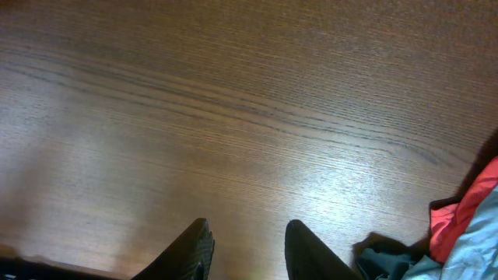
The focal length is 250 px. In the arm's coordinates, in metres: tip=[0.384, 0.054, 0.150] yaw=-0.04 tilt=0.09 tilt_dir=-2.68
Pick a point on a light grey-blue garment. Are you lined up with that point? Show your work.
Light grey-blue garment: at (471, 264)
Where the gripper would land: (260, 100)
Error right in the picture ≈ 0.228 m
Error up in the picture ≈ -0.161 m
Picture right, in the arm's axes = (cos(yaw), sin(yaw)) = (cos(-0.04), sin(-0.04)) = (0.999, -0.040)
Picture up, in the arm's axes = (-sin(yaw), cos(yaw)) = (0.040, 0.999)
Move = error right * picture right + error up * picture up = 0.228 * (0.999, -0.040) + (-0.161) * (0.040, 0.999) = (0.221, -0.170) m
Goal = tip + move = (0.384, 0.054) + (0.221, -0.170) = (0.605, -0.116) m
Length of the move = sqrt(0.221^2 + (-0.170)^2) = 0.279 m
Lined up (within 0.02 m)? 0.279 >= 0.02, so no
